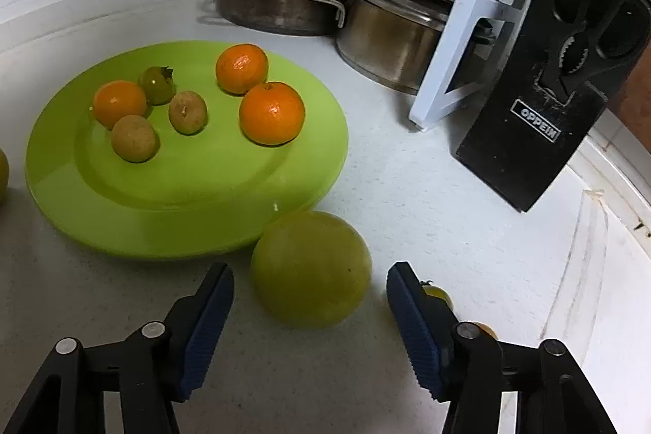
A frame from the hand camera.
Query: Printing this photo line by line beginning at the top, would the green fruit @ [309, 260] start printing earlier than the black knife block @ [562, 72]?
Result: no
Query: Which side of centre would the black knife block @ [562, 72] appear on in a copy of this photo wrongly mirrored left-to-right once, right or left?
Result: left
Query: From the camera's own point of view, is the black knife block @ [562, 72] toward its left or right?
Result: right
